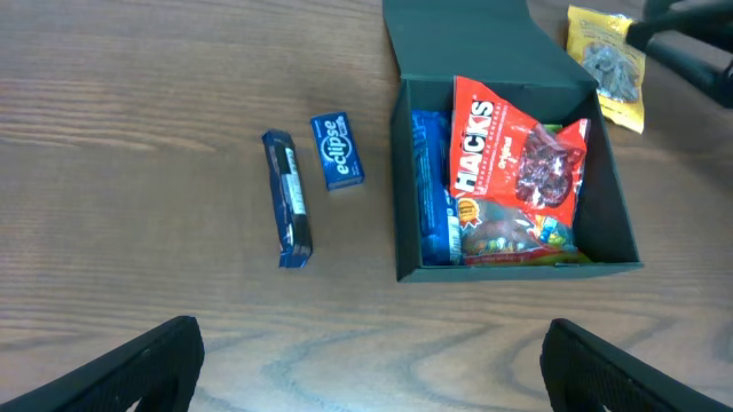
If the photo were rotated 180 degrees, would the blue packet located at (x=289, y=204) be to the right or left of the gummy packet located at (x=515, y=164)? Right
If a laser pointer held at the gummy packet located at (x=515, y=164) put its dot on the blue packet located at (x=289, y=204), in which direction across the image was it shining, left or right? Left
